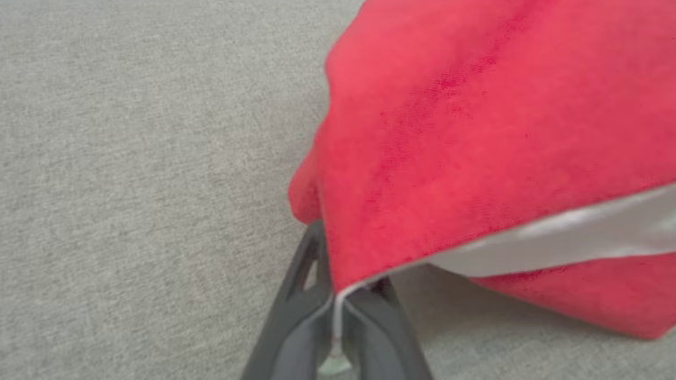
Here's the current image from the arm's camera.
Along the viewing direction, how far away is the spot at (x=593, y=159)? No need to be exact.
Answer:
~11 centimetres.
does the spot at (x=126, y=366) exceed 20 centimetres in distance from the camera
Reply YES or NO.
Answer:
NO.
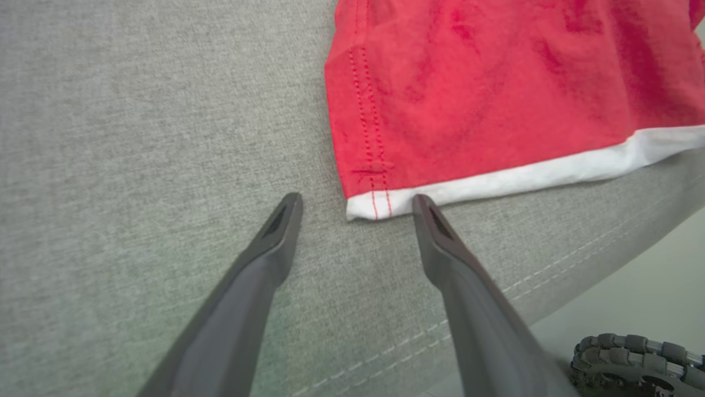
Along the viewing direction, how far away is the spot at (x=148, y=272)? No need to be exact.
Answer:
~8 centimetres.
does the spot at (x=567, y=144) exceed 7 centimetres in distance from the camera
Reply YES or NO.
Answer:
YES.
